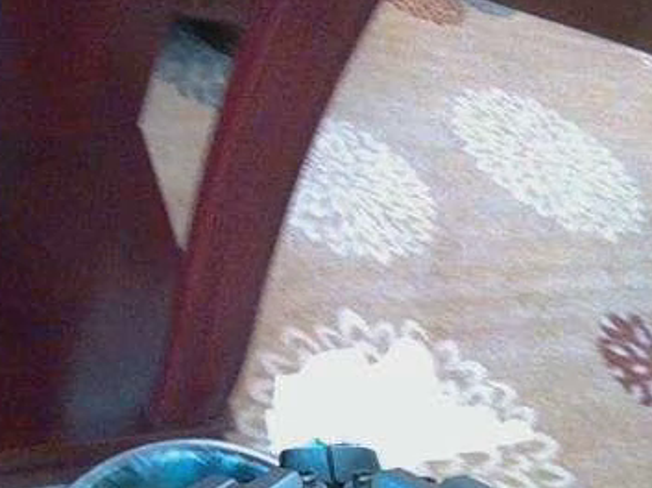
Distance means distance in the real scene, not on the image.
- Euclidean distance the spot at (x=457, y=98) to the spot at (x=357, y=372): 813 mm.
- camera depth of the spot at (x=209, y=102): 1165 mm.
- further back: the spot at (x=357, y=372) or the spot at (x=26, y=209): The spot at (x=357, y=372).
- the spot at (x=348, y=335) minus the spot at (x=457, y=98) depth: -596 mm.
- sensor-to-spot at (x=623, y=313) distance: 1222 mm.
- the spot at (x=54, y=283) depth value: 708 mm.
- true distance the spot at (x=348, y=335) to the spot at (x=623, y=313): 553 mm.
